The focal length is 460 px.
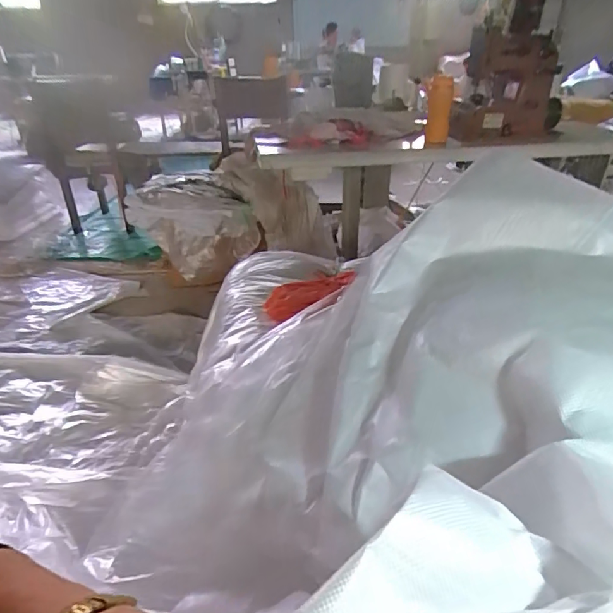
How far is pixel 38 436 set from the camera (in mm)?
1200

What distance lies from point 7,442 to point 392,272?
43.86 inches

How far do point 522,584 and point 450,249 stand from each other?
0.417 metres

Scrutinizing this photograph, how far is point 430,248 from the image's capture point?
0.618 meters

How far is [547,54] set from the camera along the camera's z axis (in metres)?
1.240

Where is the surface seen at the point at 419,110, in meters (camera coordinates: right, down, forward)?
(0.419, -0.725, 1.713)

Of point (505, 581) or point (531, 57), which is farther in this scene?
point (531, 57)

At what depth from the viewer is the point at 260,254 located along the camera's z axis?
1.226 m

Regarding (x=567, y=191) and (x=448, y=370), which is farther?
(x=567, y=191)

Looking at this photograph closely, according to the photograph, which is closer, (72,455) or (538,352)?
(538,352)

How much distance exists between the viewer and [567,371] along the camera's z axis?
40.5 cm

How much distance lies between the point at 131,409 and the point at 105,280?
925mm

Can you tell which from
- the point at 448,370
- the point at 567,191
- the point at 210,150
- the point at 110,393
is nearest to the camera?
the point at 448,370

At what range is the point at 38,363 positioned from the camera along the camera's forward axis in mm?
1494

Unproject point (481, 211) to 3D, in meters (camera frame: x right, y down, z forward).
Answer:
(0.226, -0.123, 0.599)

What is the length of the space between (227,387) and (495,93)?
1.189 meters

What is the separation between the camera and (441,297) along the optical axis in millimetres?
565

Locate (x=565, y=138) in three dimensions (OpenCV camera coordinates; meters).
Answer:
(0.789, -0.512, 1.415)

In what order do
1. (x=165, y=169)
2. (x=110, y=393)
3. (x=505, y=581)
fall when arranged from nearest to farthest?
1. (x=505, y=581)
2. (x=110, y=393)
3. (x=165, y=169)

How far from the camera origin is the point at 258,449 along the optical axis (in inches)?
24.86

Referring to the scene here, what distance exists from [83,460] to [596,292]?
114.2 centimetres

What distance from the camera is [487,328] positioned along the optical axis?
493 mm

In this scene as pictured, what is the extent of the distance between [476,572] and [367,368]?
0.301m
